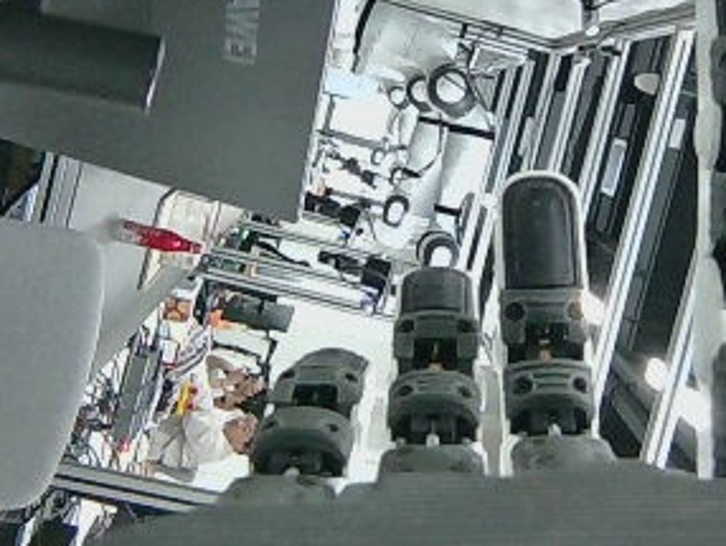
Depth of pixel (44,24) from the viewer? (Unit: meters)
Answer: 0.574 meters.
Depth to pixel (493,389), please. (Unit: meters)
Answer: 0.245 meters.
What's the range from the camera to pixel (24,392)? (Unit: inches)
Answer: 71.3 inches.
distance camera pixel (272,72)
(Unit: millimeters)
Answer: 654 millimeters.
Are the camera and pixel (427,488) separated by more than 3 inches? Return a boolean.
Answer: True
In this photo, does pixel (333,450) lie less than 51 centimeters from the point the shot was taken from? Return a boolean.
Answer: True
